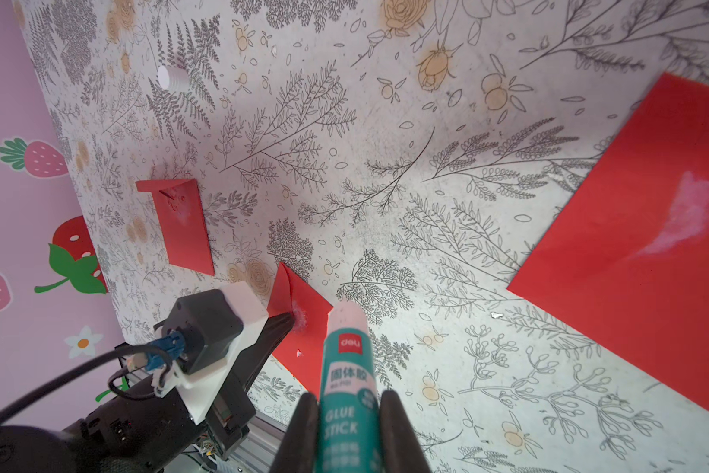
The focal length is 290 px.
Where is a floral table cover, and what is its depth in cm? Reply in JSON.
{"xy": [387, 130], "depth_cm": 19.3}
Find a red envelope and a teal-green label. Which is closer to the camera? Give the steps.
Red envelope: at (647, 263), depth ≈ 13.9 cm
Teal-green label: at (347, 435), depth ≈ 7.4 cm
Depths: 7.4 < 13.9
Closer: teal-green label
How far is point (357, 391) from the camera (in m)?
0.08
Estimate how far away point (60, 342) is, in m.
0.61
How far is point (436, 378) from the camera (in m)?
0.22
